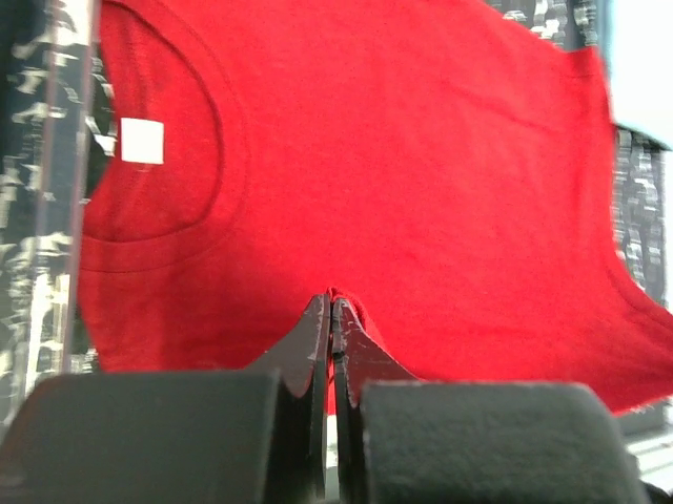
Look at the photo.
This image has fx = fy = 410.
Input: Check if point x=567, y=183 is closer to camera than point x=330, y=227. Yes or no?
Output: No
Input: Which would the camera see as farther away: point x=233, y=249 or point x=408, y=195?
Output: The farther one is point x=408, y=195.
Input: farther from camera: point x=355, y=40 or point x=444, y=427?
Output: That's point x=355, y=40.
